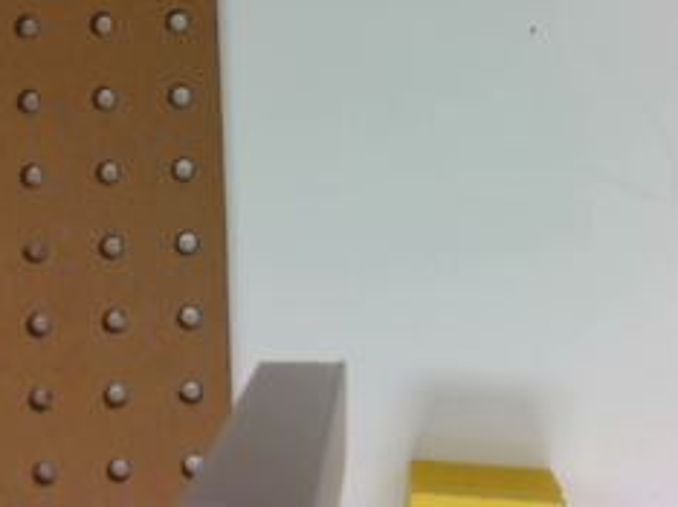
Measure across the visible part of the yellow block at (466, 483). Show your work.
True size ≈ 5.0 cm
Edges: (409, 483), (557, 483)
Apparent size = 557 - 409 = 148 px
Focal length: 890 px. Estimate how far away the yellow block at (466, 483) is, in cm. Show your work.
Distance = focal length * true size / apparent size = 890 * 5.0 / 148 = 30.1 cm
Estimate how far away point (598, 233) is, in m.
0.307
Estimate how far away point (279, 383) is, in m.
0.126
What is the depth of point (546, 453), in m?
0.305
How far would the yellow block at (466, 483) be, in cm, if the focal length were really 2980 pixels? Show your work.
Distance = focal length * true size / apparent size = 2980 * 5.0 / 148 = 100.7 cm
